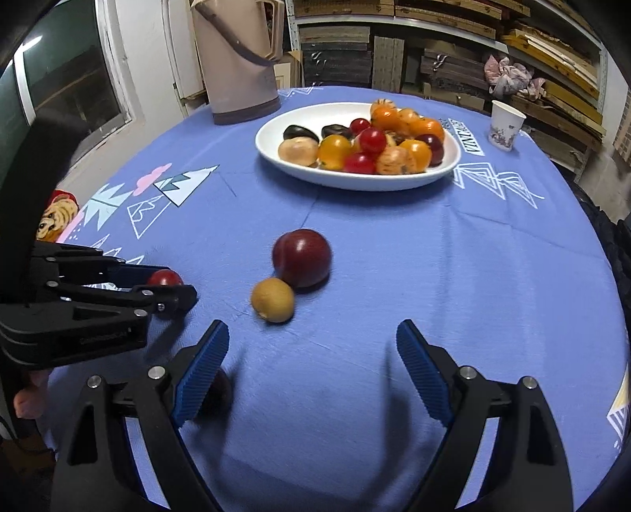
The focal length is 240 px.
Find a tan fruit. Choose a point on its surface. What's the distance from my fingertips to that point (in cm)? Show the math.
Where the fingertips would meet: at (313, 326), depth ~ 12.9 cm
Tan fruit: at (272, 295), depth ~ 14.5 cm
Forward = object depth - fingertip depth = 14.5 - 12.9 = 1.6 cm
Right of the fingertips ~ -2.5 cm
Down from the fingertips ~ -1.4 cm
Straight-line distance = sqrt(forward**2 + right**2 + down**2) = sqrt(1.6**2 + (-2.5)**2 + (-1.4)**2) = 3.3 cm
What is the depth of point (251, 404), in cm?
12.4
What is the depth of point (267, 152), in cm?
25.6
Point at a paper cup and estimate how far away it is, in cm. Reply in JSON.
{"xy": [498, 137], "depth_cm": 30.6}
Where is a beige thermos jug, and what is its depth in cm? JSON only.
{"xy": [228, 78], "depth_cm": 35.5}
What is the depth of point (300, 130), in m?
0.26
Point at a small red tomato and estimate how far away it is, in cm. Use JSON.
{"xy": [373, 141], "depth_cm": 19.9}
